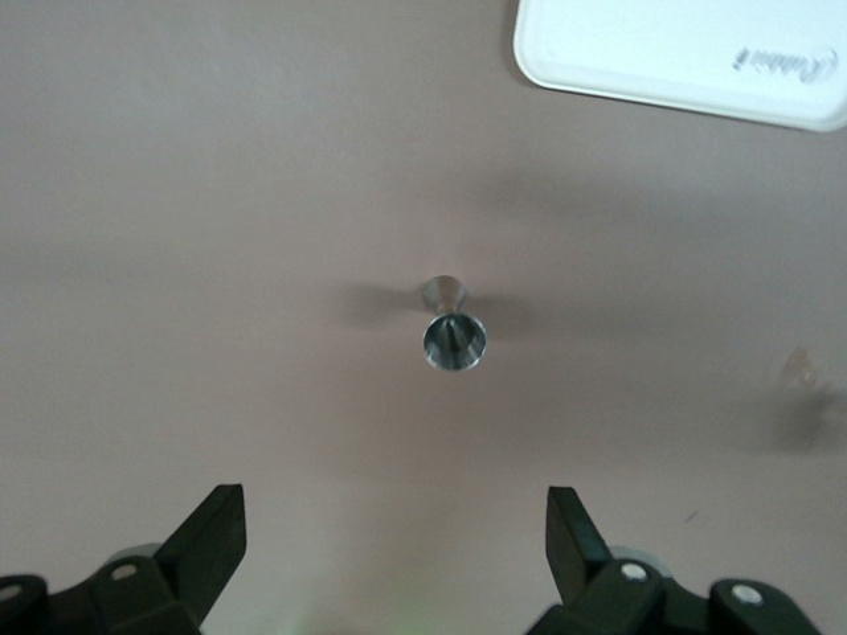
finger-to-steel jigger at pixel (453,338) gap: 22.9cm.
